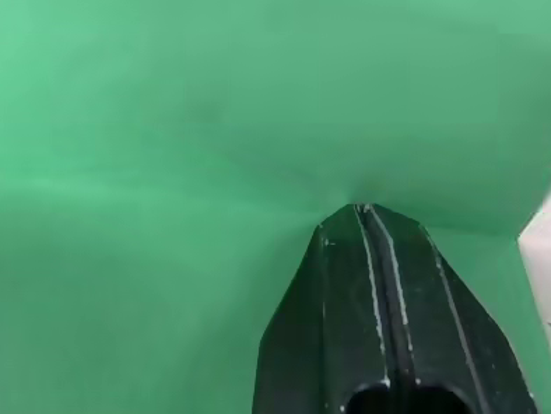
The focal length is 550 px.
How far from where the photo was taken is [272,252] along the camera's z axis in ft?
0.307

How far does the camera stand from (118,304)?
3.45 inches

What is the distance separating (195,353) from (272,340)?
23mm

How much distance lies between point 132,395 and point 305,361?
0.033 meters

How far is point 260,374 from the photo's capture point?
6.4 centimetres

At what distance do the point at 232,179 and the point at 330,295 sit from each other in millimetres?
35

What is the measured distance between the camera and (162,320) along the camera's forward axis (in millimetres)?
87

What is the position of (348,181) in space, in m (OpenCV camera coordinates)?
(0.013, -0.004, 0.094)

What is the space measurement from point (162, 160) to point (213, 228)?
14 mm

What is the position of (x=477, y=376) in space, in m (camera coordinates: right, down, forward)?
(0.022, 0.019, 0.059)

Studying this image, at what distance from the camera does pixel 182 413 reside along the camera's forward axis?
8.0 cm

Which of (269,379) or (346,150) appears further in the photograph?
(346,150)

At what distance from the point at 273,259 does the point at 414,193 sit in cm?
2.7

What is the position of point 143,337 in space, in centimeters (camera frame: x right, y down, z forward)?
(-2.0, 2.0, 8.6)

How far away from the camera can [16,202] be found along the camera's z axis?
0.092m

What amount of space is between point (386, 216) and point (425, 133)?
0.058 ft

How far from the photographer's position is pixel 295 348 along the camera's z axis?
0.208 ft

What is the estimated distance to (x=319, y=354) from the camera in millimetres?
61

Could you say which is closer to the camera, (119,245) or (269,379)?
(269,379)

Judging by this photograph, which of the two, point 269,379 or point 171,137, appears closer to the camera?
point 269,379

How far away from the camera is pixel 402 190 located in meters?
0.094
